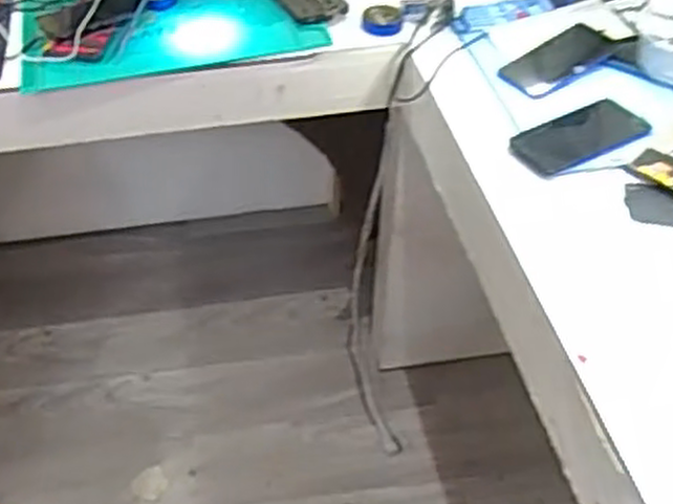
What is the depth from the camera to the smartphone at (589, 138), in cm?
97.6
